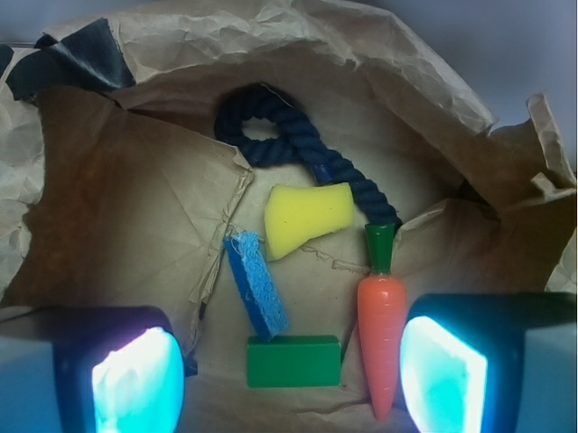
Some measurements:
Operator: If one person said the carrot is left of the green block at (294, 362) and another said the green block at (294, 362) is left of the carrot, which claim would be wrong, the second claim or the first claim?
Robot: The first claim
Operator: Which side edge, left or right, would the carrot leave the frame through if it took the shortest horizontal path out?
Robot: Right
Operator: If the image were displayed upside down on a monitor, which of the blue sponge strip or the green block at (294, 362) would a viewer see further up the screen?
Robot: The green block
